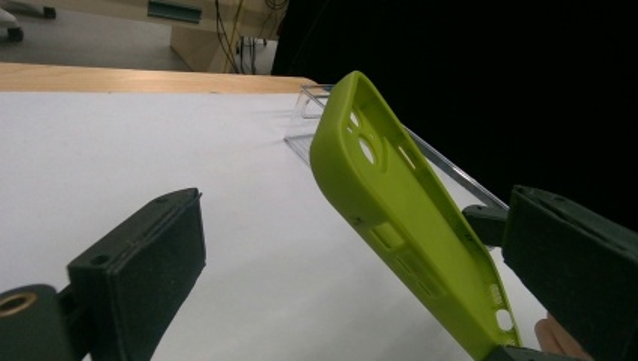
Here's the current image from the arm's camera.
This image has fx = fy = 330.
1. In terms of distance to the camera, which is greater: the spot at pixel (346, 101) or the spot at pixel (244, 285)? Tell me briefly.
The spot at pixel (244, 285), by depth.
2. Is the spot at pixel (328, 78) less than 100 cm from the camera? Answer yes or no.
no
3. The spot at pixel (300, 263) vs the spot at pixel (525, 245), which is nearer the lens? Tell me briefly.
The spot at pixel (525, 245).
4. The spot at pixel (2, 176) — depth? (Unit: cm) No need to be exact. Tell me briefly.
Around 23 cm.
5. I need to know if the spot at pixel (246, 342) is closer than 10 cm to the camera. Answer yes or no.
no
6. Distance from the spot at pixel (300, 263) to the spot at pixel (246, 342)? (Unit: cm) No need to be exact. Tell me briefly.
About 8 cm, straight-line.
